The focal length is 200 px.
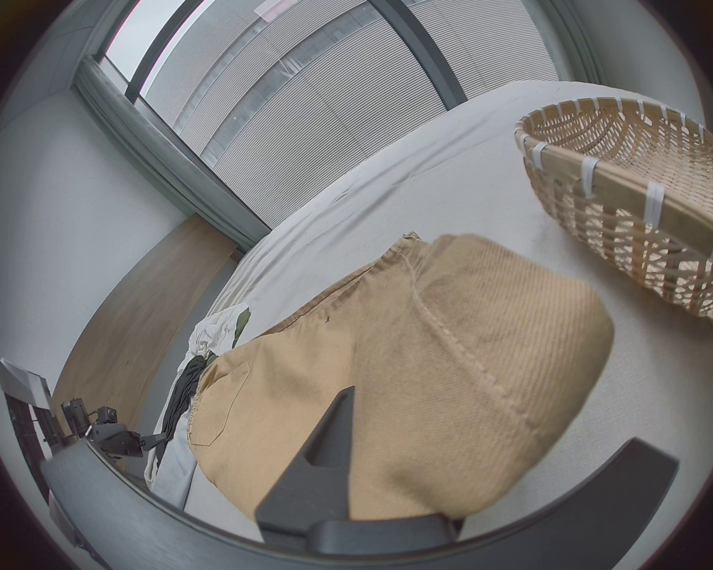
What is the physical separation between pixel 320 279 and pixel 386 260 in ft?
0.388

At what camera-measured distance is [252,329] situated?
0.395 meters

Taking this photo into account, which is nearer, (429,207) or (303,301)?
(429,207)

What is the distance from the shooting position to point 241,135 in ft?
2.948

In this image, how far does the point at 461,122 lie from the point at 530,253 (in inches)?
23.27

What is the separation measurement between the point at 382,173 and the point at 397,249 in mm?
356

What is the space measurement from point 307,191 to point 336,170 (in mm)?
222

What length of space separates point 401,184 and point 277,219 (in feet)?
3.637

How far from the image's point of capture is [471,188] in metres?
0.230

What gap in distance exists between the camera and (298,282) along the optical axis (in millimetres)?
378

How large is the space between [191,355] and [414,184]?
741 millimetres

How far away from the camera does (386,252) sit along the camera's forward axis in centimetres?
28.0

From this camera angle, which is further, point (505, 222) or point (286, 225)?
point (286, 225)

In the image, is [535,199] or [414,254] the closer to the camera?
[535,199]

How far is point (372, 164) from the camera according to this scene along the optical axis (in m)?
0.700

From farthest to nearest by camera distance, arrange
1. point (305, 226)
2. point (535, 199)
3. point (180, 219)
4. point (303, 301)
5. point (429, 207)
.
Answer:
point (180, 219) > point (305, 226) > point (303, 301) > point (429, 207) > point (535, 199)

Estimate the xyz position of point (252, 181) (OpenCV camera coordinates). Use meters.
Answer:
(-0.658, -0.656, 1.090)

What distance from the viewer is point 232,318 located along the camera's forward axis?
46.3 cm

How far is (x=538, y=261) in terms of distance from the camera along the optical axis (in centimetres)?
11.9

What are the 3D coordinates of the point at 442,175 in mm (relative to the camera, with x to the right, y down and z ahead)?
(147, -190, 300)

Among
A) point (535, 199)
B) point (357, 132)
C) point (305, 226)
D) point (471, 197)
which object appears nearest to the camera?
point (535, 199)

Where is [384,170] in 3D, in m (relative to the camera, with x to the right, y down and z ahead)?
(0.080, -0.329, 0.522)

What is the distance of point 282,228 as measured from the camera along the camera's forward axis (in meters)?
0.988
